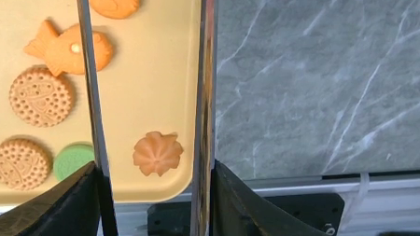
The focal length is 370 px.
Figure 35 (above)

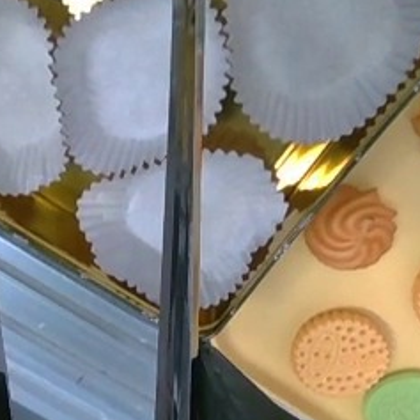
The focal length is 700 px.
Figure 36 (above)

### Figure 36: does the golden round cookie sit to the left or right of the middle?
right

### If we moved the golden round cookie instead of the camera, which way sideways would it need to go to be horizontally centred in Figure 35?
right

